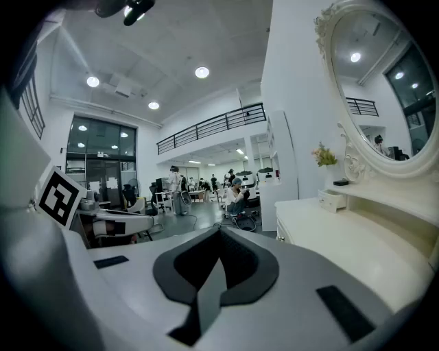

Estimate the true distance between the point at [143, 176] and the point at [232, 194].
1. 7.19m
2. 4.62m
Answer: 2
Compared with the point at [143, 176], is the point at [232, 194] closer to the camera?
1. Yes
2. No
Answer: 1
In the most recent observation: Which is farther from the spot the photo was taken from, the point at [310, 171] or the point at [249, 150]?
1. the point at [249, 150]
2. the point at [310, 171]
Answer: 1
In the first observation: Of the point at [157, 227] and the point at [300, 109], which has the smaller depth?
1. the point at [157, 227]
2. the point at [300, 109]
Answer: 2
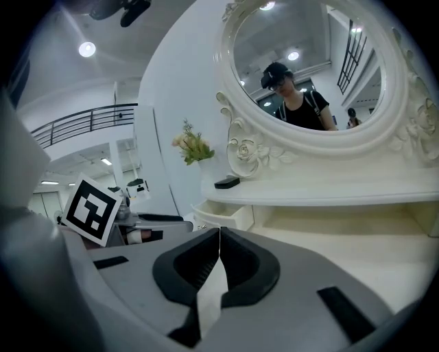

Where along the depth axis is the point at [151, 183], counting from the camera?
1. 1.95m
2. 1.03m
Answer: 2
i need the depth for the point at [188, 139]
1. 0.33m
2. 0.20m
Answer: 1
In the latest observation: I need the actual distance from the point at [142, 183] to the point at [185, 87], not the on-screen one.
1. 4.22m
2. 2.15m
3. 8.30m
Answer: 2
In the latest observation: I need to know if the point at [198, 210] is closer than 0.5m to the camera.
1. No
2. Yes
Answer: 2
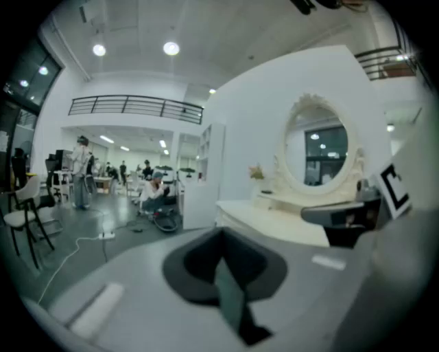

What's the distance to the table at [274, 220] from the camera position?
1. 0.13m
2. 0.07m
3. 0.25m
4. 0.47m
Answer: 4
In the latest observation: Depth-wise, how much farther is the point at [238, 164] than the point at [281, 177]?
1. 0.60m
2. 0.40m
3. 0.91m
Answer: 1
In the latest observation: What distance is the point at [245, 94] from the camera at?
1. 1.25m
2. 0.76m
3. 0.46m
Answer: 1
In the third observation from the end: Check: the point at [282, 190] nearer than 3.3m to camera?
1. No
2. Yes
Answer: 2
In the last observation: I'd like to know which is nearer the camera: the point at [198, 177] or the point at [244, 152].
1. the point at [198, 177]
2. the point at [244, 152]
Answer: 2
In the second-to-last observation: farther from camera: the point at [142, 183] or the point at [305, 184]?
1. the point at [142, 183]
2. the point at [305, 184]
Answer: 1
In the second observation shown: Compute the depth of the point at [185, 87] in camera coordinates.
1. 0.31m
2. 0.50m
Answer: 2
